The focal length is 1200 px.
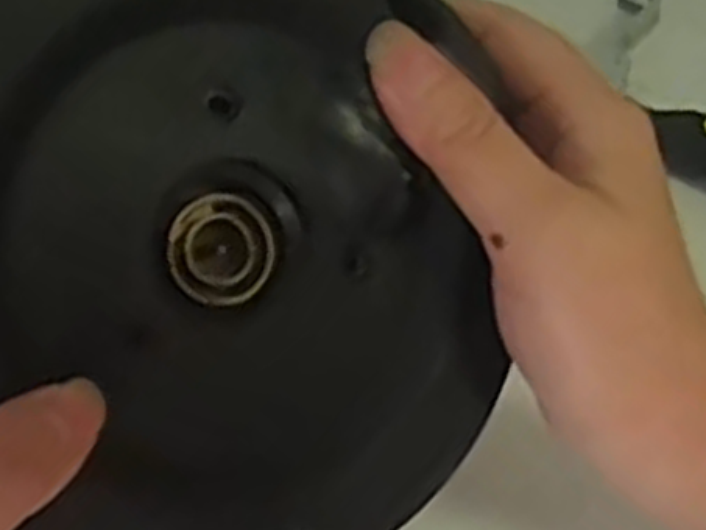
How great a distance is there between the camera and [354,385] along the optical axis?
275 mm

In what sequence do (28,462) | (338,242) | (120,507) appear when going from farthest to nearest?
(338,242), (120,507), (28,462)

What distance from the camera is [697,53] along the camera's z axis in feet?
1.68

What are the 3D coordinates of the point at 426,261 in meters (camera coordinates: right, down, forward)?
(0.017, -0.001, 0.277)

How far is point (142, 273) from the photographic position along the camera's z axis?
254 mm

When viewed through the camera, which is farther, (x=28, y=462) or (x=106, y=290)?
(x=106, y=290)

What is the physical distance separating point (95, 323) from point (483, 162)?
8.8 centimetres

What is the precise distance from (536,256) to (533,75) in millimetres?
50

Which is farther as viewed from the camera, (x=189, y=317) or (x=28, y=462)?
(x=189, y=317)

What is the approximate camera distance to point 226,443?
25.9 cm

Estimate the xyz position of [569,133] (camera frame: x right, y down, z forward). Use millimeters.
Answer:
(48, -29, 266)

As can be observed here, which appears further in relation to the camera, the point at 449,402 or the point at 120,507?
the point at 449,402

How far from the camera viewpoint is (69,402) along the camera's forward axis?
233mm

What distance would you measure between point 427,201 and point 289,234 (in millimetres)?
32

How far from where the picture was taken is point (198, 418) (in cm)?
25.7

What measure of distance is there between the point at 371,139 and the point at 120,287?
65mm

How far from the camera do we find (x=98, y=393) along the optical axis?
0.789 ft

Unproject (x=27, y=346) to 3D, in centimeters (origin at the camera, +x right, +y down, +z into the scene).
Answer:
(-6.3, 1.6, 23.7)

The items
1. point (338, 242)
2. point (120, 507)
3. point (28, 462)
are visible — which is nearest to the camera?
point (28, 462)

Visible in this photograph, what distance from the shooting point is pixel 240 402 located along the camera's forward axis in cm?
26.3

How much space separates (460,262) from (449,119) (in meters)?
0.04

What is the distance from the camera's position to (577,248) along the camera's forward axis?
0.25 metres
